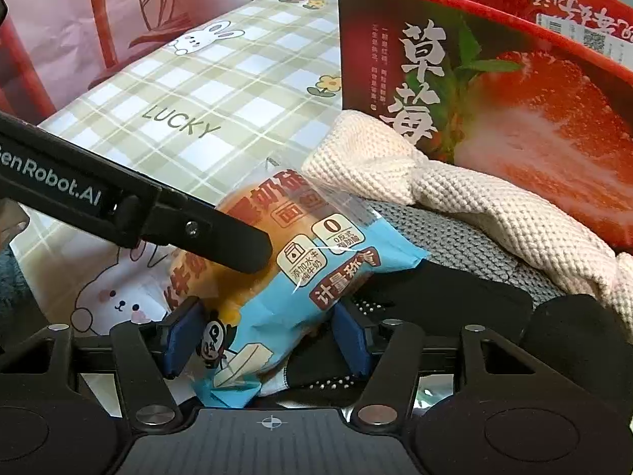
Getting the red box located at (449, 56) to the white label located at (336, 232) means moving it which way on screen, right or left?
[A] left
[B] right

A

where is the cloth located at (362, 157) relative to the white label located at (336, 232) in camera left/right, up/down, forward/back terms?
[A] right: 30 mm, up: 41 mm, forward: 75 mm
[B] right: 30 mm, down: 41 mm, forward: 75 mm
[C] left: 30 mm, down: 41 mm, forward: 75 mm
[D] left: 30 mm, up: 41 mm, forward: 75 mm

A

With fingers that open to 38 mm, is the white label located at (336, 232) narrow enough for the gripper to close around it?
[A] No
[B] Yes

B

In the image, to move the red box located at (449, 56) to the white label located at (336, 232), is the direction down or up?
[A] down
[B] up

A

